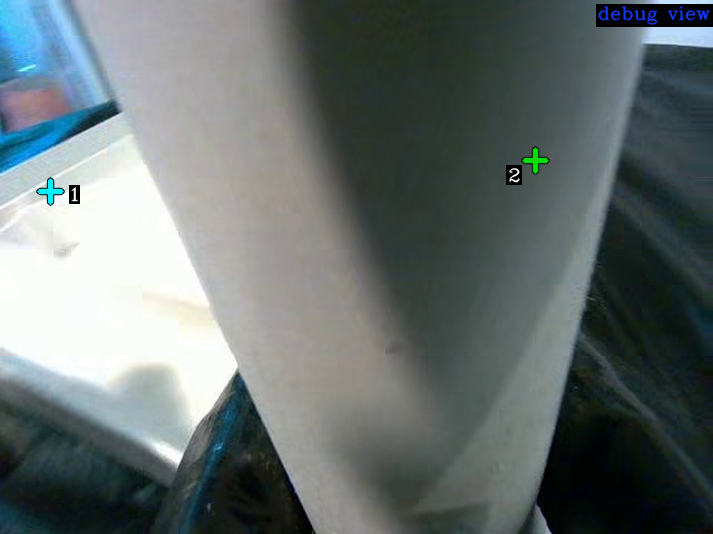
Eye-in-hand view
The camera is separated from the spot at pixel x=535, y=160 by 4.7 centimeters.
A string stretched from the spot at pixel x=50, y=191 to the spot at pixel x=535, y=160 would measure 31.2 centimeters.
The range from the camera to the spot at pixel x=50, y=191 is 27.7 centimeters.
